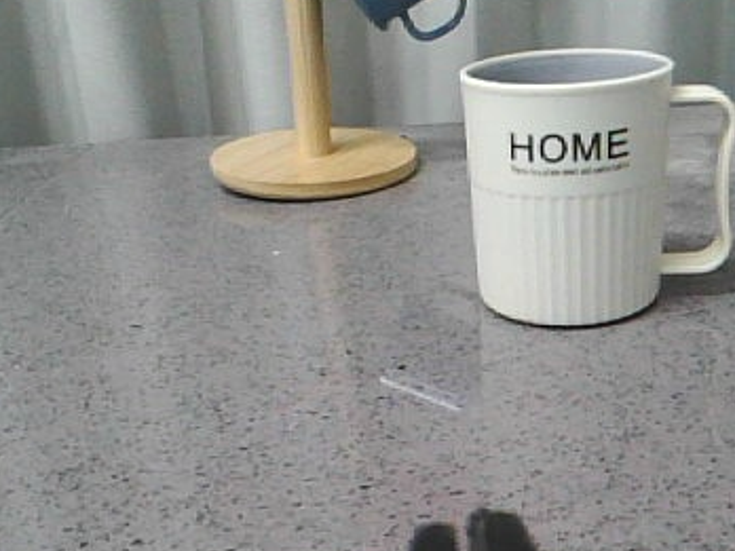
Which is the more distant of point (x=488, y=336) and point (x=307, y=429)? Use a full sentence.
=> In terms of distance to the camera, between point (x=488, y=336) and point (x=307, y=429) the larger belongs to point (x=488, y=336).
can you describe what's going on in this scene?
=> a white mug with "HOME" printed on it sits on a speckled grey surface, with a wooden stand behind it to the left and part of a blue mug showing at the top. a pale curtain hangs in the background. two dark gripper tips poke in at the bottom edge, and they aren't holding anything that can be seen.
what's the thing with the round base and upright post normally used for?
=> hanging mugs to store or dry
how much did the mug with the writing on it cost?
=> i can't tell what it cost from a photo.
